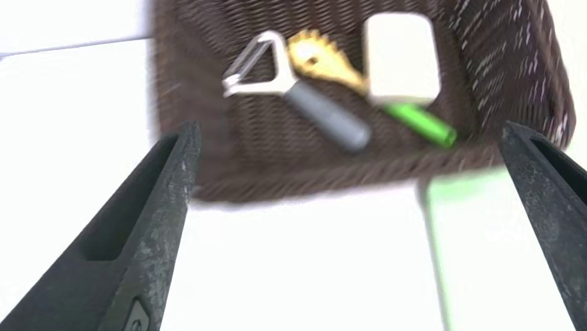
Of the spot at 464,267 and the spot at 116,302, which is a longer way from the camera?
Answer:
Of the spot at 464,267 and the spot at 116,302, the camera is farther from the spot at 464,267.
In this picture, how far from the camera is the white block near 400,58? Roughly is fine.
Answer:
The white block near 400,58 sits 0.36m from the camera.
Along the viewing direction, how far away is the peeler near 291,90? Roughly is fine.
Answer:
From where the picture was taken, the peeler near 291,90 is about 0.38m away.
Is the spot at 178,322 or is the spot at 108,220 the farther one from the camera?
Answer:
Between the spot at 108,220 and the spot at 178,322, the one that lies farther from the camera is the spot at 178,322.
